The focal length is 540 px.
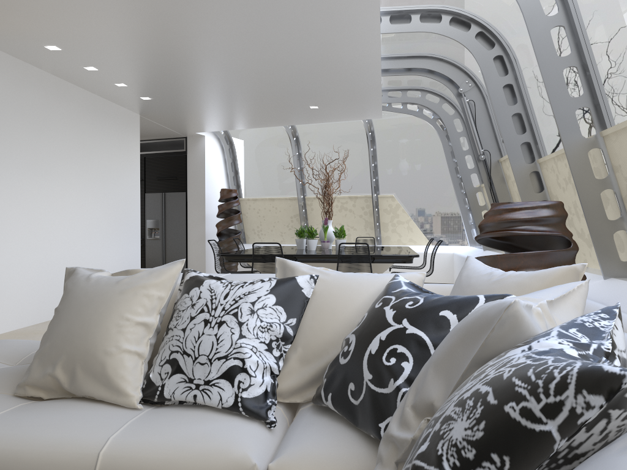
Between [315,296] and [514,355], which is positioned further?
[315,296]

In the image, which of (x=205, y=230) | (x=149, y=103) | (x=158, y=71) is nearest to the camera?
(x=158, y=71)

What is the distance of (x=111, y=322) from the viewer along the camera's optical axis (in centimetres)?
190

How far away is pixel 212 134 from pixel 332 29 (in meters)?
6.36

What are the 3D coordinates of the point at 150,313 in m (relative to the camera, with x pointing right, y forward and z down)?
(-0.59, 1.97, 0.29)

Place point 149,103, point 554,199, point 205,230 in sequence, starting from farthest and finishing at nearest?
point 205,230
point 149,103
point 554,199

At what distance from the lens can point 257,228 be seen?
11.8 m

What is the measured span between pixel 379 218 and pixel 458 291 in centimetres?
892

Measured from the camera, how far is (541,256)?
2944mm

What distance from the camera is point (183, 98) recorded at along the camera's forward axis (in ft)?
25.1

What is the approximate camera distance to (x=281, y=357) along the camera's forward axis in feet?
6.02

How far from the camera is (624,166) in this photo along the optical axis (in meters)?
3.51

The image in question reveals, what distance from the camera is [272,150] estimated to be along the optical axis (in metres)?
11.2

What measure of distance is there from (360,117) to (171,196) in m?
4.36

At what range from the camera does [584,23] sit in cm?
363

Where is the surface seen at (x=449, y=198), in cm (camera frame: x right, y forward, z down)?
(255, 1023, -69)

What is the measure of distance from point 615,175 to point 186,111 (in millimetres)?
6419

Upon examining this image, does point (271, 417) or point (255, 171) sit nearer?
point (271, 417)

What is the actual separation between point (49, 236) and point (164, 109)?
289 cm

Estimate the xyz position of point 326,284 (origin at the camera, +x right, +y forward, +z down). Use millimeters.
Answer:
(49, 2018, 183)

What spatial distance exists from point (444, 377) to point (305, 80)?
5.99 m

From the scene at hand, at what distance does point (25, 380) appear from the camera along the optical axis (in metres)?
1.95
